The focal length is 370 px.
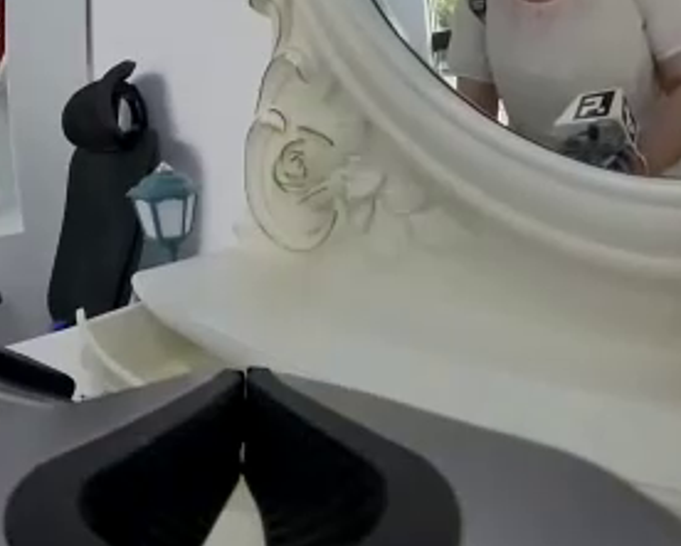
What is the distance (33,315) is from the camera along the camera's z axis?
0.891 m

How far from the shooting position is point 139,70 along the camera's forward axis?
650 millimetres

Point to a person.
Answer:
(548, 21)

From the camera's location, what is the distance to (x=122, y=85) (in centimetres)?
53.9

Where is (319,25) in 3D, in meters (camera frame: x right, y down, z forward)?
(-0.009, -0.189, 0.248)

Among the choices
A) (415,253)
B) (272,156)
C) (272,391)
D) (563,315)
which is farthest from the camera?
(272,156)

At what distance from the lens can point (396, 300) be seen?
297 mm

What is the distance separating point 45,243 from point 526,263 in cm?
115.6

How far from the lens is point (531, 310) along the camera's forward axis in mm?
245

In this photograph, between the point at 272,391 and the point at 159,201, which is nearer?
the point at 272,391

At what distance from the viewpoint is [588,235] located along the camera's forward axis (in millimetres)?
201

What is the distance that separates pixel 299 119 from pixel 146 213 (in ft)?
0.628

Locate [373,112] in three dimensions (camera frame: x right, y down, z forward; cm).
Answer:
(2.7, -11.2, 25.1)

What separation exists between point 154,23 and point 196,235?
0.454 meters

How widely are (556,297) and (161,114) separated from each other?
27.74 inches

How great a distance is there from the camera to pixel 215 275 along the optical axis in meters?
0.333

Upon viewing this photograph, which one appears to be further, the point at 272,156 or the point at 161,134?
the point at 161,134

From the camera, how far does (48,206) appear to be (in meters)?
0.849
